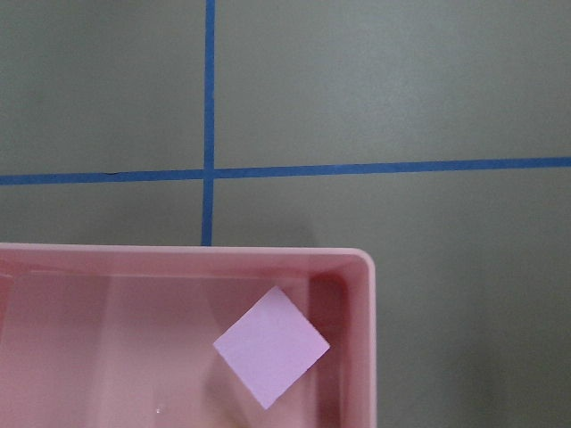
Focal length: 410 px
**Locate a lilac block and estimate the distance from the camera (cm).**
(269, 346), 30.3cm

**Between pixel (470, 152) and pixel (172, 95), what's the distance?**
About 30.7cm.

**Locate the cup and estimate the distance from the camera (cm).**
I can't tell, because I don't see any cup.

